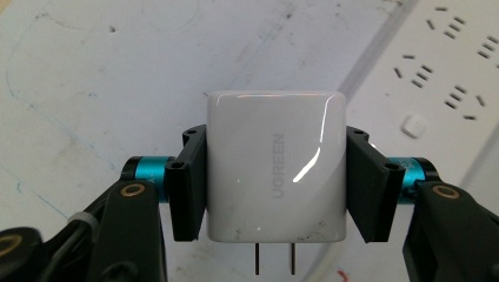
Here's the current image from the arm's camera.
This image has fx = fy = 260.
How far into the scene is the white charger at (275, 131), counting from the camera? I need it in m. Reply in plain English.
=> The white charger at (275, 131) has a depth from the camera of 0.092 m.
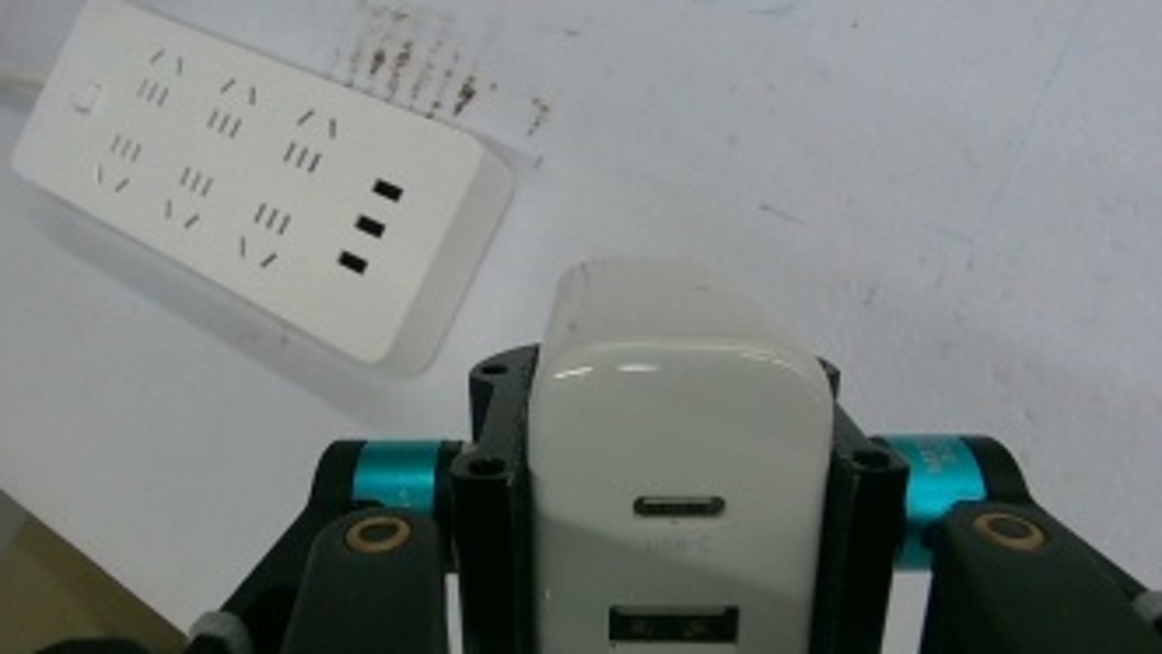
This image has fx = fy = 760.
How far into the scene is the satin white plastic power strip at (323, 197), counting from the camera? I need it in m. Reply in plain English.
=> The satin white plastic power strip at (323, 197) has a depth from the camera of 0.273 m.
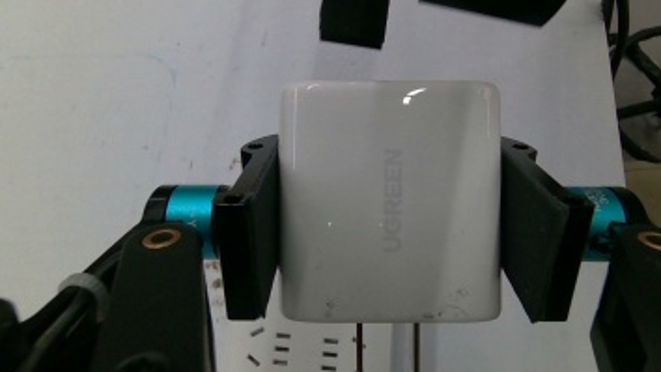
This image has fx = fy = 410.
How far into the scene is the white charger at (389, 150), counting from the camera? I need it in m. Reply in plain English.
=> The white charger at (389, 150) has a depth from the camera of 0.089 m.
